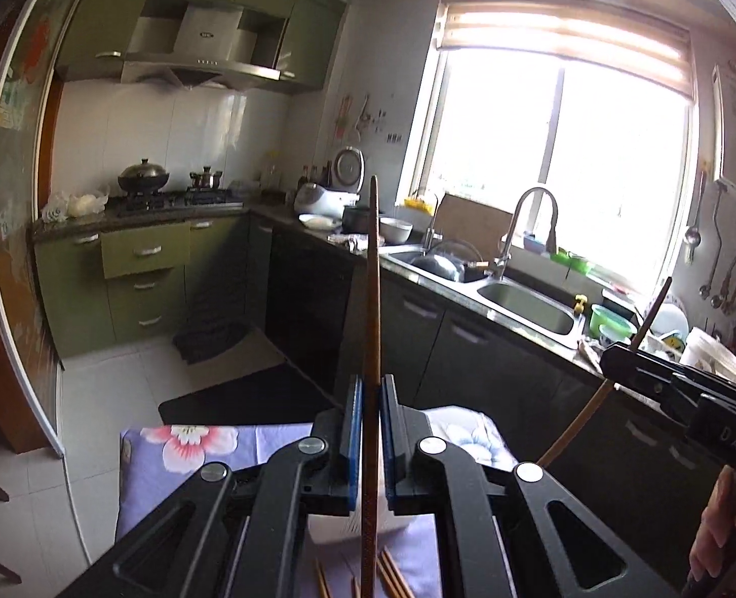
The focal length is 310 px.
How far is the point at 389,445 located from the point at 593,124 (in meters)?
1.608

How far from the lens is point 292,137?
2065 millimetres

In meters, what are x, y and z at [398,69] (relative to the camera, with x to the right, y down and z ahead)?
(0.177, -1.363, 1.475)

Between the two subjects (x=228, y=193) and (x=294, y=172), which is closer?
(x=228, y=193)

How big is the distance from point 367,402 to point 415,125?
68.75 inches

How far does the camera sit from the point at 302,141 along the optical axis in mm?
2003

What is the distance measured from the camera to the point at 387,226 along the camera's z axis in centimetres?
137.5

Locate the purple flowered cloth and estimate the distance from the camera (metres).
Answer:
(195, 444), 0.375 metres

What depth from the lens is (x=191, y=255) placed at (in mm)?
1512

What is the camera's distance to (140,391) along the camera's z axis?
1.226 meters

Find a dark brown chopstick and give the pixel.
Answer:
(375, 281)

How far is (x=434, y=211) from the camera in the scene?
1.539 meters

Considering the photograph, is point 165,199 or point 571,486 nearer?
point 571,486

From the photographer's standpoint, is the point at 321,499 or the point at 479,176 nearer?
the point at 321,499

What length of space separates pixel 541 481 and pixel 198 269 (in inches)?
72.11

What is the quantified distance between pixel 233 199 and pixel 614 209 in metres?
2.116

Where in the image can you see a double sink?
(529, 311)

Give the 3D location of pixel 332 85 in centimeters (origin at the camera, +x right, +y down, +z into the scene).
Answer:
(-24.5, -145.9, 175.7)

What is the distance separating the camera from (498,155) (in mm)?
1361

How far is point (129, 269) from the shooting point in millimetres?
1193
